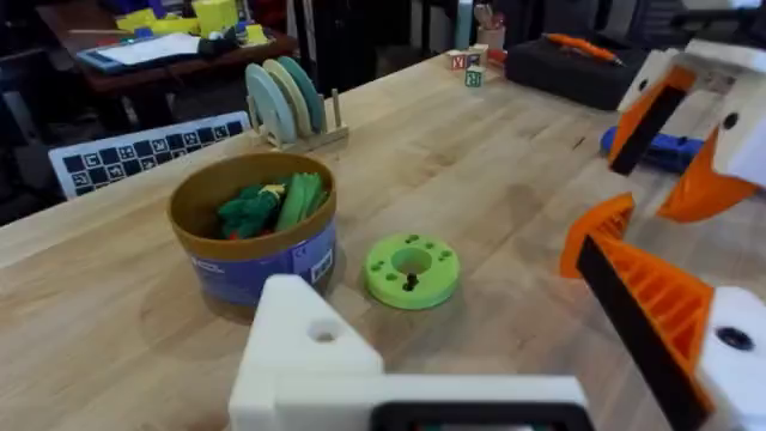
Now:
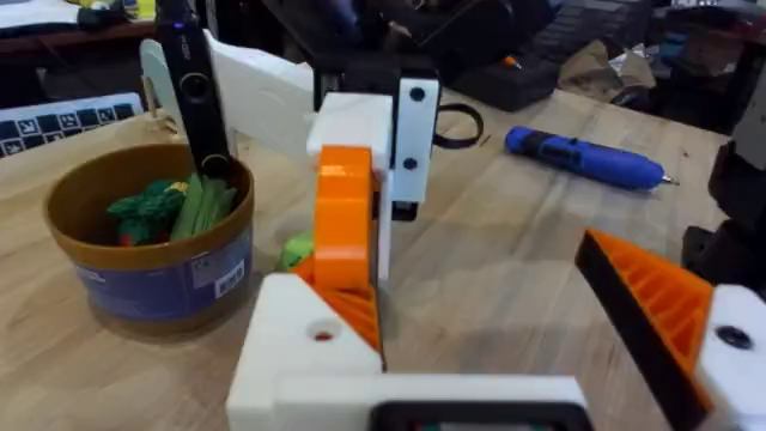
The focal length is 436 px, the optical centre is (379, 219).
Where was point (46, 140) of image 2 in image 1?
[173, 156]
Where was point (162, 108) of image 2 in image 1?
[263, 125]
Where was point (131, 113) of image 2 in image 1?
[240, 129]
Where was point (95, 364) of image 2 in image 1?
[205, 351]
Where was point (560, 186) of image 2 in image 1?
[667, 189]
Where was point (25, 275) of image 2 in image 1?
[153, 272]
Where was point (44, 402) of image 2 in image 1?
[166, 381]
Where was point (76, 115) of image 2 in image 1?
[196, 133]
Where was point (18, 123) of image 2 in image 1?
[152, 143]
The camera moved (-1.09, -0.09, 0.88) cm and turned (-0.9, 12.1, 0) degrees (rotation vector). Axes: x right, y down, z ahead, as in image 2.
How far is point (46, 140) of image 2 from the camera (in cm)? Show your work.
Match in image 1: (173, 156)
Lens distortion: small
Corrected for the turn = (173, 156) rotated by (0.9, -12.1, 0) degrees = (45, 140)
Shift in x = 45 - 46 = -1 px, too small to triangulate
Depth by eye: about 131.0 cm
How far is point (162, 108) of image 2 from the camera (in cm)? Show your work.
Match in image 1: (263, 125)
Lens distortion: small
Corrected for the turn = (263, 125) rotated by (0.9, -12.1, 0) degrees = (156, 109)
Shift in x = 156 - 162 = -6 px, too small to triangulate
Depth by eye: about 58.5 cm
